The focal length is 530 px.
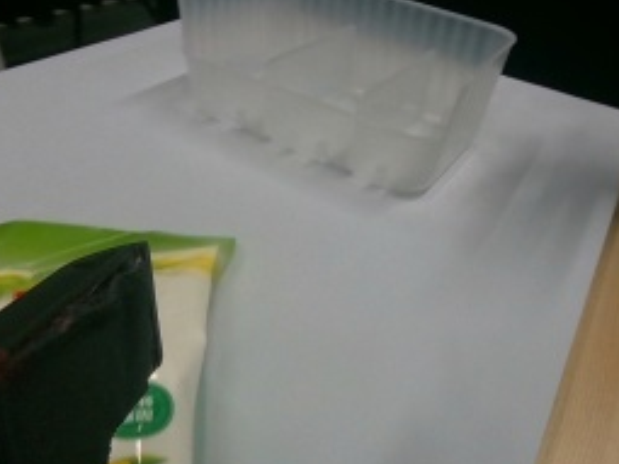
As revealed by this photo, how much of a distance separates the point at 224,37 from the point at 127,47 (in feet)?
0.447

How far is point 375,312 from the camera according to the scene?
283 millimetres

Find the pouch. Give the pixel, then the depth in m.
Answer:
[154,416], 0.186 m

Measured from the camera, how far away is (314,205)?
357mm

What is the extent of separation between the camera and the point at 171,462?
0.176 metres

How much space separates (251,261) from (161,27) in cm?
39.4

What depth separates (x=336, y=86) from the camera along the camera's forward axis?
1.576 feet

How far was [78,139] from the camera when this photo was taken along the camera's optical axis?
401 mm

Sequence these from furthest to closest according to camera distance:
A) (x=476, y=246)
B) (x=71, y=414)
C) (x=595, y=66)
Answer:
(x=595, y=66)
(x=476, y=246)
(x=71, y=414)

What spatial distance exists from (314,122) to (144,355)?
31.0 cm

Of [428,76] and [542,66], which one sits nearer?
[428,76]

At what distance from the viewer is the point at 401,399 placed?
9.47 inches

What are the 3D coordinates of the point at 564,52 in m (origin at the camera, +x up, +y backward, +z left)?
(0.207, -0.579, -0.293)

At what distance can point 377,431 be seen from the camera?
228 mm

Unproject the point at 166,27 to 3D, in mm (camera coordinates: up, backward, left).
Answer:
(223, -597, 154)

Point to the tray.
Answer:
(350, 74)

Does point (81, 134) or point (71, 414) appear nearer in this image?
point (71, 414)

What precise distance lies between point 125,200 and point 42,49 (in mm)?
2055

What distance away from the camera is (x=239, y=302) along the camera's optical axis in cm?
28.4
